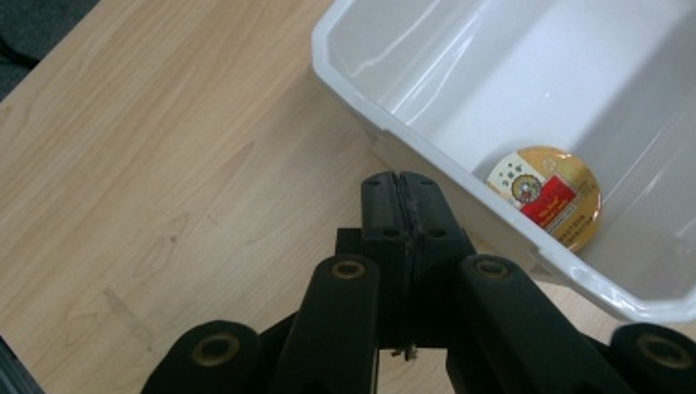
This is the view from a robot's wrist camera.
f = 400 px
Depth-wise, of the point at (168, 39) and the point at (634, 159), the nearer is the point at (634, 159).
Between the point at (264, 6) and the point at (606, 181), the one closer to the camera is the point at (606, 181).
Of the point at (660, 21) and the point at (407, 133), nearest the camera position is the point at (407, 133).
From the lens, the point at (612, 312) is about 13.5 centimetres away.
The direct distance between the point at (407, 133) and the point at (606, 181) works out to 18.2 centimetres.
